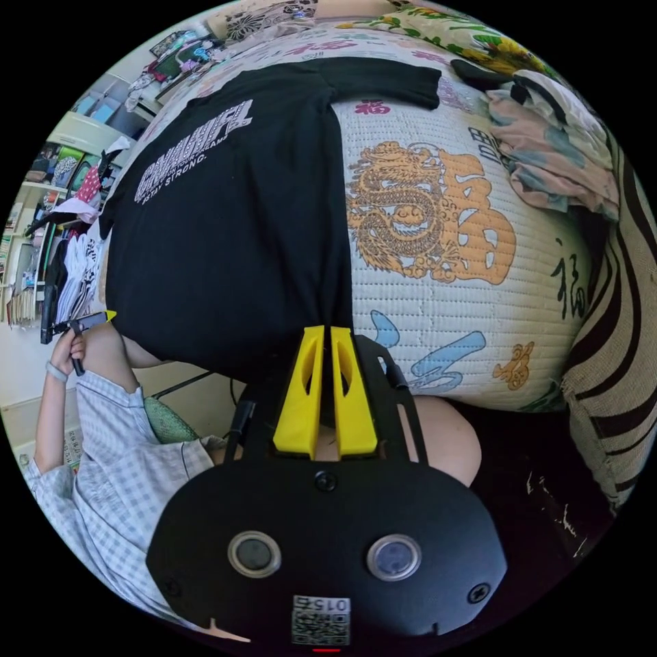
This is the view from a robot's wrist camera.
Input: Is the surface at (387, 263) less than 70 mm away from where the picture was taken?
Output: Nope
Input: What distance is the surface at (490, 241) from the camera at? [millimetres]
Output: 142 mm
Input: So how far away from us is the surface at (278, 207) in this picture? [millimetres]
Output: 168 mm
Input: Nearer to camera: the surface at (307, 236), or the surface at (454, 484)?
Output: The surface at (454, 484)
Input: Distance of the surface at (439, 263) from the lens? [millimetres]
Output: 154 mm
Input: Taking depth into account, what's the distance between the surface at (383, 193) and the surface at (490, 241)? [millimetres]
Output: 120 mm
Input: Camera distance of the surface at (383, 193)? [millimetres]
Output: 156 mm
